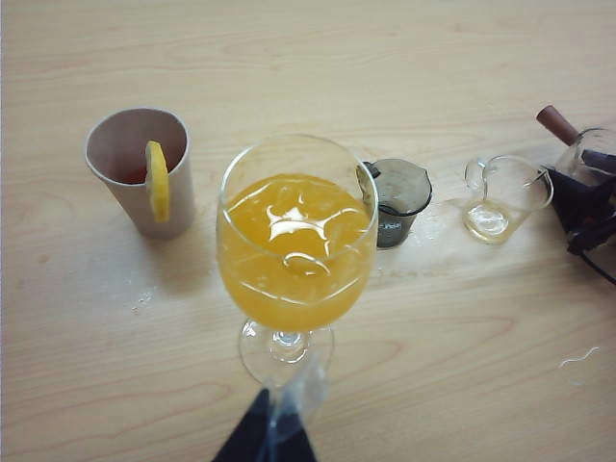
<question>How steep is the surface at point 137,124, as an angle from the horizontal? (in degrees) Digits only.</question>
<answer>80</answer>
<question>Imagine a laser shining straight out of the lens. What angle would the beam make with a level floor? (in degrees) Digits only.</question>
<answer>59</answer>
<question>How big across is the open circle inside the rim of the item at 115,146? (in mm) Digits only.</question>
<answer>69</answer>
